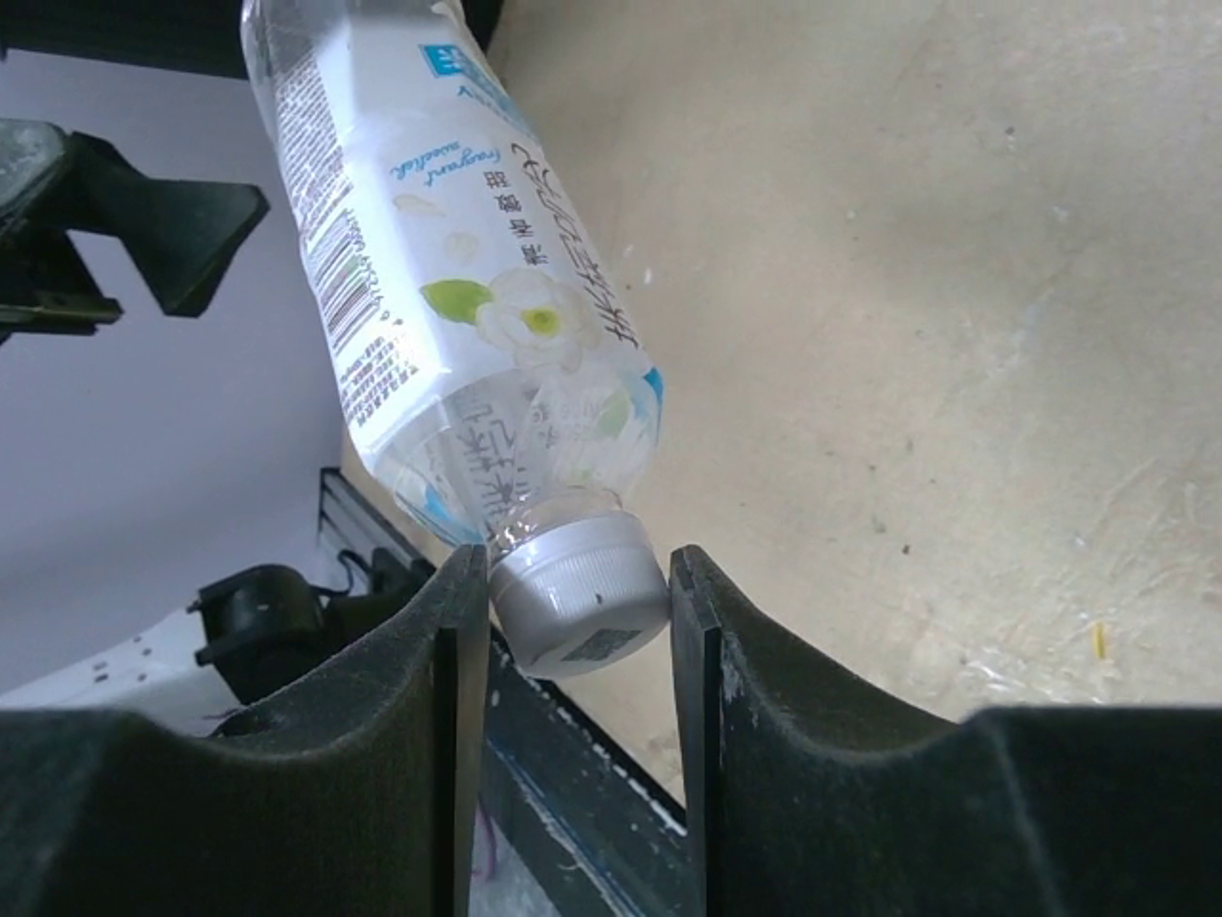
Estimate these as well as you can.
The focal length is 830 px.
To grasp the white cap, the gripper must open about 0.03 m.
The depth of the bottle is 0.14 m.
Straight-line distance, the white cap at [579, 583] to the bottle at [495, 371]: 0.04 m.
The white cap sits 0.13 m from the camera.
